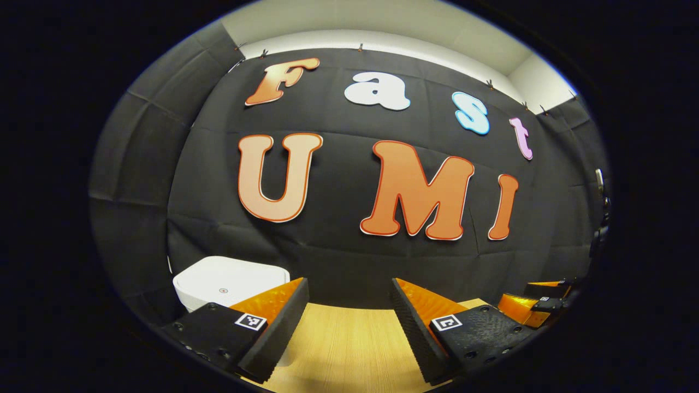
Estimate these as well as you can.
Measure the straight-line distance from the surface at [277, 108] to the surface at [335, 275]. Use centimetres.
Around 74.4cm, point to point.

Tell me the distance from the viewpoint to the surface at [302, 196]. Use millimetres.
Approximately 529mm.

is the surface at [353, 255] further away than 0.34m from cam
Yes

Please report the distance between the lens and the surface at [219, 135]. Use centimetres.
54.5cm from the camera.

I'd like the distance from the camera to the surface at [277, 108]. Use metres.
Close to 0.559m.

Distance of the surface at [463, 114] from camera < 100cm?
Yes

